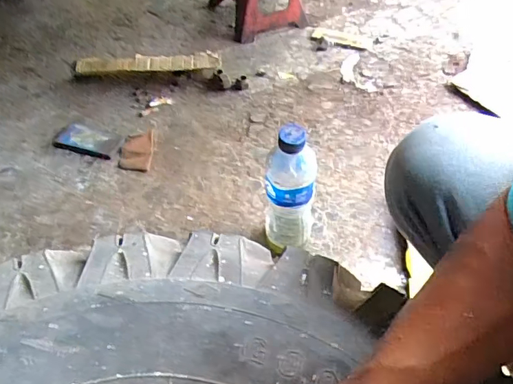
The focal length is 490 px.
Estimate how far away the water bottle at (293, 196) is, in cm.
66.3
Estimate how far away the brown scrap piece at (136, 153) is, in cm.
86.2
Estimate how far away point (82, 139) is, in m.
0.872
